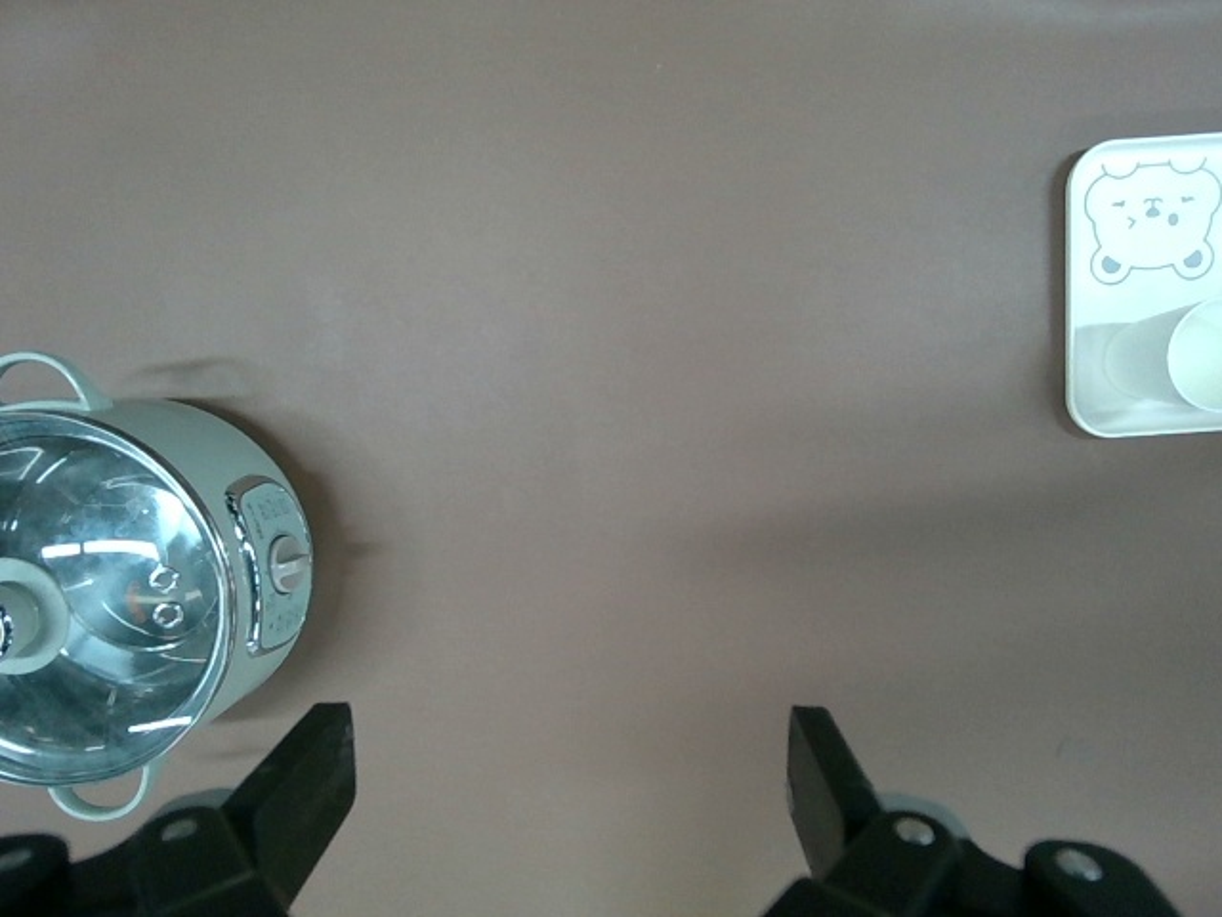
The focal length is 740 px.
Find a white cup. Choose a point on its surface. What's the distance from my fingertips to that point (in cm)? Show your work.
Where the fingertips would meet: at (570, 746), depth ~ 16.4 cm
White cup: at (1165, 358), depth ~ 50.8 cm
Forward = object depth - fingertip depth = 50.8 - 16.4 = 34.4 cm
Right of the fingertips ~ 39.0 cm
Down from the fingertips ~ -13.7 cm
Distance = sqrt(forward**2 + right**2 + down**2) = sqrt(34.4**2 + 39.0**2 + (-13.7)**2) = 53.8 cm
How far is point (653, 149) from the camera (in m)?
0.559
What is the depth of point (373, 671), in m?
0.603
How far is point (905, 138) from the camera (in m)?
0.556
